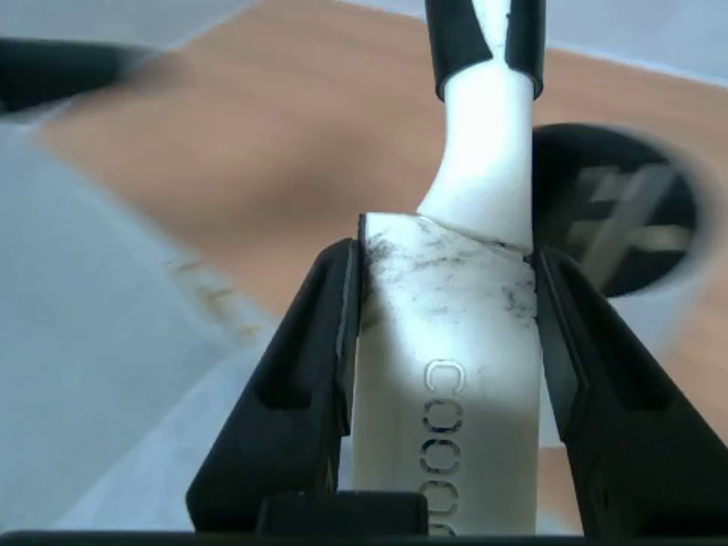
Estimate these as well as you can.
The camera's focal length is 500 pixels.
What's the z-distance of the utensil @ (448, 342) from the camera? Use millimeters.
120
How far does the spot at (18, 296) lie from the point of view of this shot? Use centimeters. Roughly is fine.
98
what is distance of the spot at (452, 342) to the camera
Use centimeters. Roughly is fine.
12
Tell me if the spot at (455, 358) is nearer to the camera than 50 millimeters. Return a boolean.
False
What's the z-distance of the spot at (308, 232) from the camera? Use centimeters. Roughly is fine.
62
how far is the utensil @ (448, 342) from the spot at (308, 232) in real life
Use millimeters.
516
